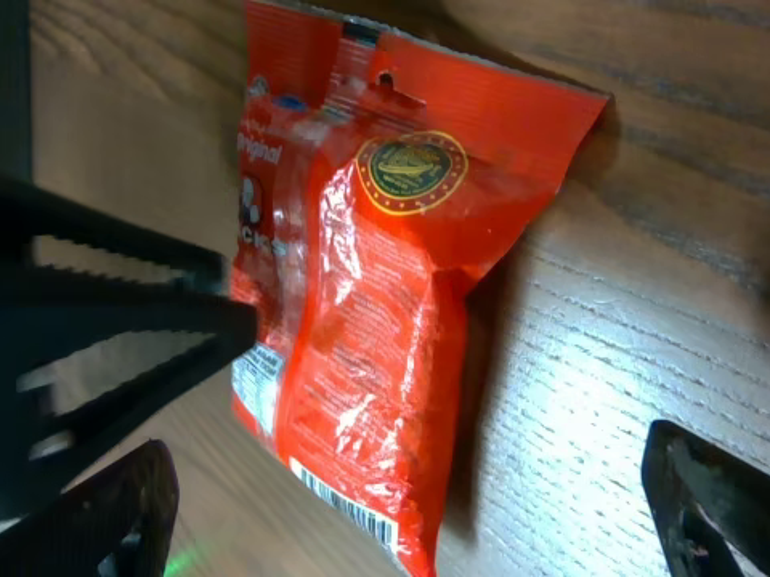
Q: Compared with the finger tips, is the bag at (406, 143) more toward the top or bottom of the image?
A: top
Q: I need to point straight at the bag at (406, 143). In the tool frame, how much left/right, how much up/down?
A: right by 0.1 in, then up by 1.9 in
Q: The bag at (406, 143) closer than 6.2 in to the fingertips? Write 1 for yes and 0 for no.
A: 1
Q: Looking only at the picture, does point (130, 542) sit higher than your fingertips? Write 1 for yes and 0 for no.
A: 0
